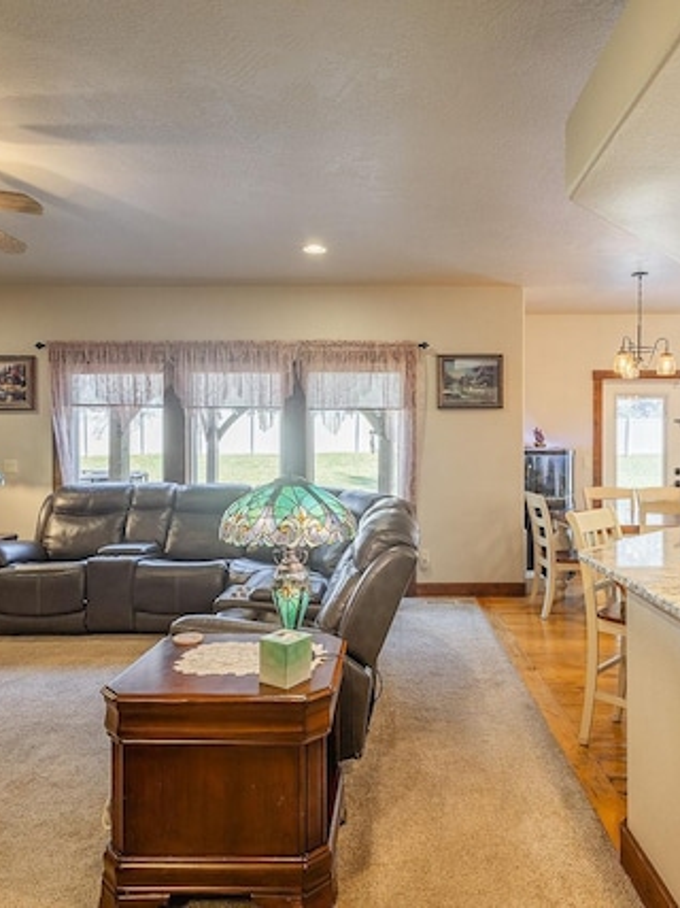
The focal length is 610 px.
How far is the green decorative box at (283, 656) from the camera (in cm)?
169.5
